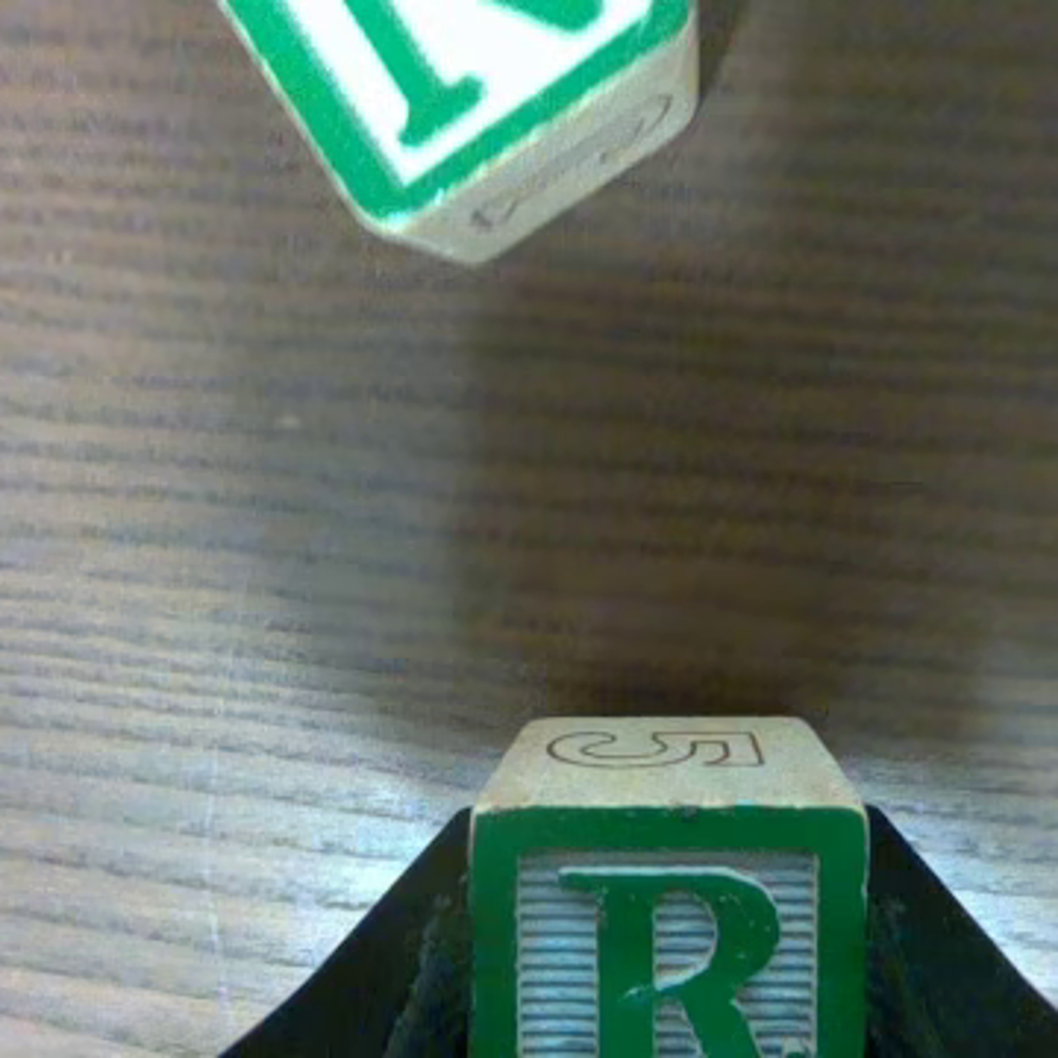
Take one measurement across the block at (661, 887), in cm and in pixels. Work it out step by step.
True span ≈ 3.1 cm
Opposite edges: (471, 887), (865, 887)
Apparent span = 865 − 471 = 394 px
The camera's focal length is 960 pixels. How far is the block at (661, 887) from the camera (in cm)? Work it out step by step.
Distance = focal length × true span / apparent span = 960 × 3.1 / 394 = 7.6 cm
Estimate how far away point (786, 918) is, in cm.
7.4
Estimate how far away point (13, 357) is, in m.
0.105
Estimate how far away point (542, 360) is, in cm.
10.2
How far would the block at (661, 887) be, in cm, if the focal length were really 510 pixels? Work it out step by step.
Distance = focal length × true span / apparent span = 510 × 3.1 / 394 = 4.0 cm
